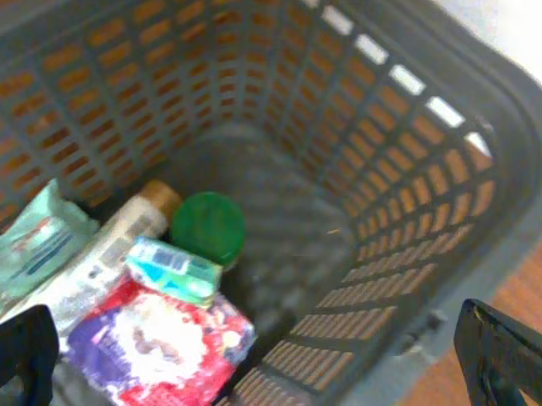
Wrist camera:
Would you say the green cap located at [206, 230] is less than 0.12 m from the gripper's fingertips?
no
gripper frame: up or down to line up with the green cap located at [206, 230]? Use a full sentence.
In gripper coordinates, the vertical direction toward the green cap located at [206, 230] is down.
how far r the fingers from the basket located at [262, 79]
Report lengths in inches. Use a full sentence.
The basket located at [262, 79] sits 14.1 in from the gripper's fingertips.
